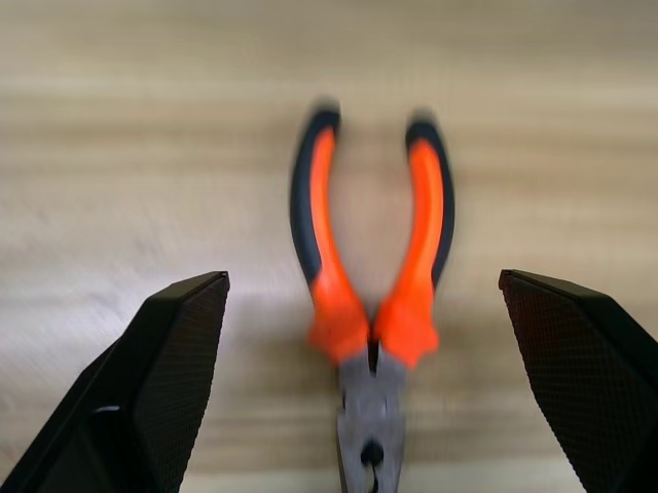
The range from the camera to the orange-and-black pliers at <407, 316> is 5.4 inches.
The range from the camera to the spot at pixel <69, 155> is 6.1 inches.
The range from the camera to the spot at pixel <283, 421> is 5.6 inches.
